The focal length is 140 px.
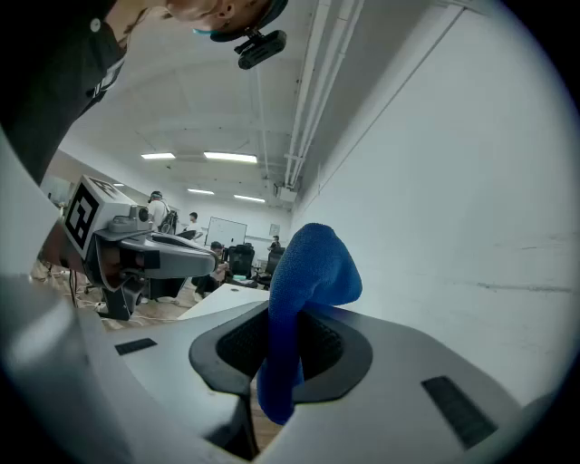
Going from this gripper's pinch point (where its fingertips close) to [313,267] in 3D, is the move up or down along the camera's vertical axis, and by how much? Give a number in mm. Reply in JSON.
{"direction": "up", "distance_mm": 30}

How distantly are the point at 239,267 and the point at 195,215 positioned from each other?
6.905ft

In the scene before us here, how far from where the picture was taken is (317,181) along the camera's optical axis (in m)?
2.239

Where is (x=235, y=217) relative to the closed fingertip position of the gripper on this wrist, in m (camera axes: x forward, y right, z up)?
(4.660, -1.931, 0.548)

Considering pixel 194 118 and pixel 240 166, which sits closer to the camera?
pixel 194 118

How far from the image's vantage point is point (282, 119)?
2.144 meters

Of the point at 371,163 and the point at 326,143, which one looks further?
the point at 326,143

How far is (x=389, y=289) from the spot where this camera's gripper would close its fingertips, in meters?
0.697

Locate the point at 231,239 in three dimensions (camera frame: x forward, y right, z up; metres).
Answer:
(3.960, -1.725, -0.269)

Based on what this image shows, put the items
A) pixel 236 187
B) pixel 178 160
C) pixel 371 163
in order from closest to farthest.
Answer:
pixel 371 163, pixel 178 160, pixel 236 187

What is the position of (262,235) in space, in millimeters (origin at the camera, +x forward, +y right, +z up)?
(4873, -953, -158)

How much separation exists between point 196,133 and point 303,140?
9.087 feet

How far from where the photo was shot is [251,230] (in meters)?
4.821

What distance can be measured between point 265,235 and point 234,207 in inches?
60.12

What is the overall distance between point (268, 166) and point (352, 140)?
2.856 metres

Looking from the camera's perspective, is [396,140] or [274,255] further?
[274,255]

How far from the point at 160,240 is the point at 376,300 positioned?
0.868 meters

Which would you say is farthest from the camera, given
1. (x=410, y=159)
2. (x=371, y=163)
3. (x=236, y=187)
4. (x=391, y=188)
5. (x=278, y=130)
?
(x=236, y=187)

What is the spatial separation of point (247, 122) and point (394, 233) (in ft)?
10.070

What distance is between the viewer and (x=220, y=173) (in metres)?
4.033

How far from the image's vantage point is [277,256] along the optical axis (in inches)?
113.00

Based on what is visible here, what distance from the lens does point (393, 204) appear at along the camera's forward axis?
0.612 metres

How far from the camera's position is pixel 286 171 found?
2.708m

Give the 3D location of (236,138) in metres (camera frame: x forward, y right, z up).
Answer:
(2.719, -1.220, 2.139)

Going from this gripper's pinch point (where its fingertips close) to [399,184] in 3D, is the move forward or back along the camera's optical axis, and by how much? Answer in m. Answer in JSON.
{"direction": "forward", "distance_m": 0.467}

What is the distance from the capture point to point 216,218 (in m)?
3.800

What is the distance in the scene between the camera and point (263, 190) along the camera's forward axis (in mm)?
4842
